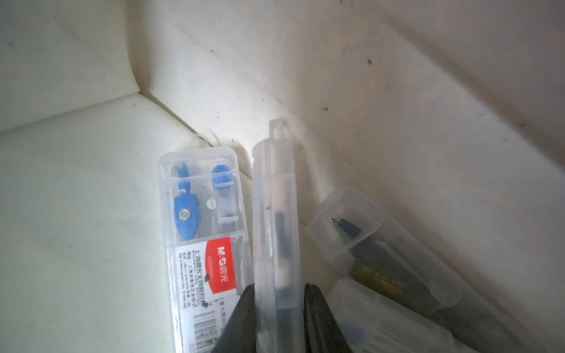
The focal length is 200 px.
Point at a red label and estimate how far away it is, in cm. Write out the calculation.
Position in the image: (220, 272)
Edges: (205, 267), (233, 263)
Size in the image = sqrt((233 - 205)^2 + (267 - 263)^2) = 28 px
Physical size ≈ 1.3 cm
Depth = focal length * physical size / size in the image = 200 * 1.3 / 28 = 9.3 cm
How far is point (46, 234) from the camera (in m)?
0.096
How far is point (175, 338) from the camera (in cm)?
9.0
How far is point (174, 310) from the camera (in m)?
0.091
